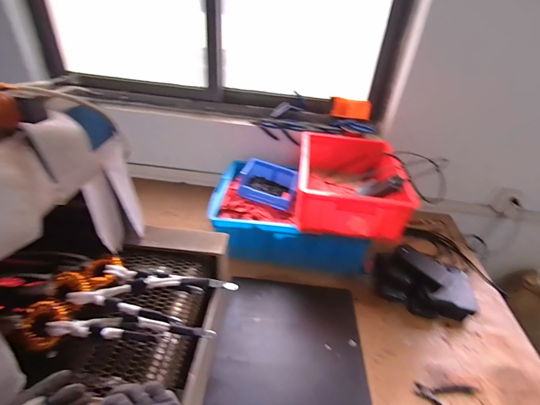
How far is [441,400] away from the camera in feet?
2.10

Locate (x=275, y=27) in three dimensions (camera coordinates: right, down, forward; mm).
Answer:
(21, -683, 1172)

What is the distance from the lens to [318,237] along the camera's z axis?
869 millimetres

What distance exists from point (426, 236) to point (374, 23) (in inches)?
36.14

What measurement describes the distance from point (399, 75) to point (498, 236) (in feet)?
2.42

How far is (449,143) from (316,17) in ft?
2.35

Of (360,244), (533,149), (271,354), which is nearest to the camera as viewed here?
(271,354)

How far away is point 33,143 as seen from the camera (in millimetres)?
380

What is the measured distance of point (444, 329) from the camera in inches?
31.13

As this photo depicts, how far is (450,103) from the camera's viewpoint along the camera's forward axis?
101.9 cm

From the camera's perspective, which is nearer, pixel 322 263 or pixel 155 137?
pixel 322 263

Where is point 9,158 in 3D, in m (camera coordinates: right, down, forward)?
(-0.295, -0.050, 0.345)

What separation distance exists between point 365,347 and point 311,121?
2.539ft

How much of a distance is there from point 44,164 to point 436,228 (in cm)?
118.9

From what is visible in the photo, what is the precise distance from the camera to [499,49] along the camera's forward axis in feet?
2.99

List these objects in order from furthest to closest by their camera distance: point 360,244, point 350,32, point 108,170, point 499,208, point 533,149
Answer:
point 350,32 → point 499,208 → point 533,149 → point 360,244 → point 108,170

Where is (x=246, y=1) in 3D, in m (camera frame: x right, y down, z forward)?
(-0.080, -0.703, 1.051)

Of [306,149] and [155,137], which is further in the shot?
[155,137]

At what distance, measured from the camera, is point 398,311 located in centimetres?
81.3

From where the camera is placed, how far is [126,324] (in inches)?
19.32

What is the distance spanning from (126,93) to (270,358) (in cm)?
101.3

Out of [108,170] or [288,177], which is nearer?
[108,170]

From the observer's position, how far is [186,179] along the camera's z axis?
1.27 meters
